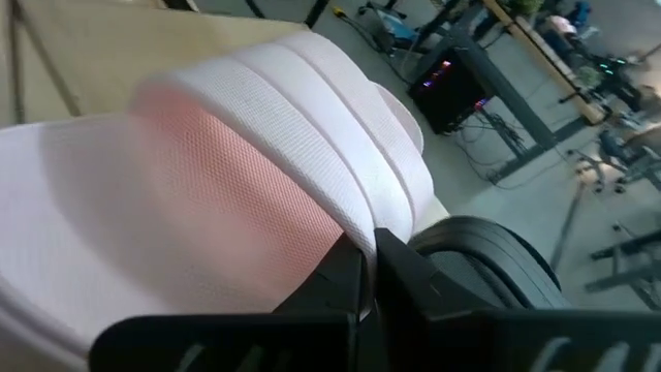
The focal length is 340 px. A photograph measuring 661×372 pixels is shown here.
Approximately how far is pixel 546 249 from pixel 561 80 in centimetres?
133.6

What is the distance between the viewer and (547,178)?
3661 mm

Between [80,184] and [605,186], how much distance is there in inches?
210.58

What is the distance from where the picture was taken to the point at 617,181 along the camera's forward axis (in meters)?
4.057

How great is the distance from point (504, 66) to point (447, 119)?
0.709m

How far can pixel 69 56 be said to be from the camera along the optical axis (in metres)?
0.151

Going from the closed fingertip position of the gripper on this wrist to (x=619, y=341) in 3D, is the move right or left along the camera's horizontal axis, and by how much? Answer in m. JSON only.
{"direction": "right", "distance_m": 0.019}

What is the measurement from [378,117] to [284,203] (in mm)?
50

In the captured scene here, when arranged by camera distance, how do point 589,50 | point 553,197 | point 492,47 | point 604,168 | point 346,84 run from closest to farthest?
1. point 346,84
2. point 589,50
3. point 492,47
4. point 553,197
5. point 604,168

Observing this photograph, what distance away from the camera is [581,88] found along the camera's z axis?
253.8 cm

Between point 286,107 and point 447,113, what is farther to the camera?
point 447,113

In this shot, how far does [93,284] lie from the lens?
9.9 centimetres

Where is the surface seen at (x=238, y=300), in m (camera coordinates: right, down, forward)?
(-0.035, 0.040, 0.118)

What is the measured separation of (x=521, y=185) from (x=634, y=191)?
189.1cm

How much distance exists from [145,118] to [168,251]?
0.049 meters

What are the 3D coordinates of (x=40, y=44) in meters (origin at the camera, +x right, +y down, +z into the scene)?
(-0.132, -0.063, 0.147)

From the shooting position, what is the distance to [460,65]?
2.693 metres

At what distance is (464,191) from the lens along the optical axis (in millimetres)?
2482

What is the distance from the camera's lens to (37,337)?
3.35 inches

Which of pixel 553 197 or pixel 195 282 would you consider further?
pixel 553 197

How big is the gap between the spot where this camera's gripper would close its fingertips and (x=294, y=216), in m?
0.034

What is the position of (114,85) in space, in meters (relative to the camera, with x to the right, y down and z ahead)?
(-0.105, -0.048, 0.156)

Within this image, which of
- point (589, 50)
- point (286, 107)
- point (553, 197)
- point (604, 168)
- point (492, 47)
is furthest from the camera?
point (604, 168)

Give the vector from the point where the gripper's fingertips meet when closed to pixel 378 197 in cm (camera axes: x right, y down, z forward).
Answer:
(0.3, -1.5, 0.2)

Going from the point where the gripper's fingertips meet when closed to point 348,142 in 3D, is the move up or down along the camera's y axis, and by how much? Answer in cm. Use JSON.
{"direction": "up", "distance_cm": 3.3}

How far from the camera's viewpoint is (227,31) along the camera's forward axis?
0.225 m

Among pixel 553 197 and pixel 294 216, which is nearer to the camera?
pixel 294 216
